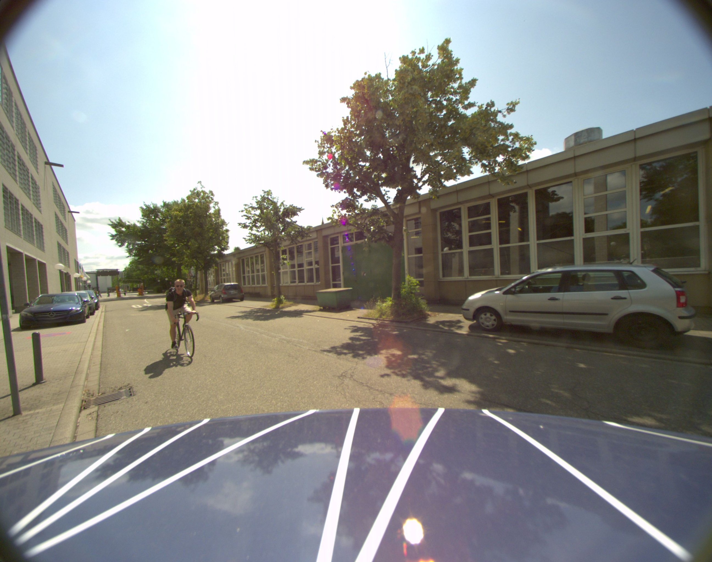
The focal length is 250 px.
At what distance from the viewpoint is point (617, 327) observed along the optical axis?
435 cm

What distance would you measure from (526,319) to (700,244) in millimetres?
5313

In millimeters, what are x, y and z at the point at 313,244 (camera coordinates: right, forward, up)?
(-3128, 17780, 2786)

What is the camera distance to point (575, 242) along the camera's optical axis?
309 inches

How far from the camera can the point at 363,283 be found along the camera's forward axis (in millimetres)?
14488

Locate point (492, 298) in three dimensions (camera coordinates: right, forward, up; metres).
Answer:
(3.17, 5.84, -0.34)

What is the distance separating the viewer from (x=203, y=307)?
19.9m

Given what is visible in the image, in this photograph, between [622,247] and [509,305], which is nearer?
[509,305]

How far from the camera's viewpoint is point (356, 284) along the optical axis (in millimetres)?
14900

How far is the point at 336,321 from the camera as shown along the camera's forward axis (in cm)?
940

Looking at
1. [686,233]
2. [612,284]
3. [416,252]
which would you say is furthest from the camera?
[416,252]

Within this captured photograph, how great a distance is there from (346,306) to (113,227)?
5054 cm

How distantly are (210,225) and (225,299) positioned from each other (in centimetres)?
904

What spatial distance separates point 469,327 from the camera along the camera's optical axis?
6.80 m

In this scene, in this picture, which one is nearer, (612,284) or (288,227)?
(612,284)

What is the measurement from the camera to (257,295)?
24.9 meters

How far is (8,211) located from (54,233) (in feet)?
70.2

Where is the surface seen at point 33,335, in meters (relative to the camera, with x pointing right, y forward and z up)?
(-12.66, 9.77, -2.01)

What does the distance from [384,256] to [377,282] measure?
1.50m

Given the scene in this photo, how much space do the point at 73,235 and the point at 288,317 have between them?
71.5m

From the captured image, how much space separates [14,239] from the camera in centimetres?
1776

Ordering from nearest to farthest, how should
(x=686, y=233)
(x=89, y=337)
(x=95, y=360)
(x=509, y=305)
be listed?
(x=509, y=305) → (x=95, y=360) → (x=686, y=233) → (x=89, y=337)
